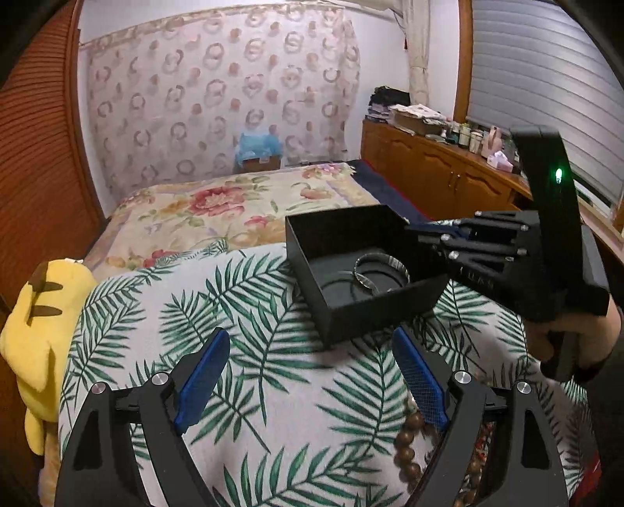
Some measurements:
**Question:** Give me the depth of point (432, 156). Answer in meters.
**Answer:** Around 1.358 meters

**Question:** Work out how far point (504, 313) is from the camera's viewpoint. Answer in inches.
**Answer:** Around 8.8 inches

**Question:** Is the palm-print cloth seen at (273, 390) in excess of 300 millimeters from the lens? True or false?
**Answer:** False

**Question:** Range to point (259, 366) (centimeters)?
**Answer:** Around 18.4 centimeters

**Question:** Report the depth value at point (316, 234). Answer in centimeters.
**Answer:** Around 26.9 centimeters

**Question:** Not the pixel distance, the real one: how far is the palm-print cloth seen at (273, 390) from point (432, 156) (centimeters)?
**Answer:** Around 168.2 centimeters

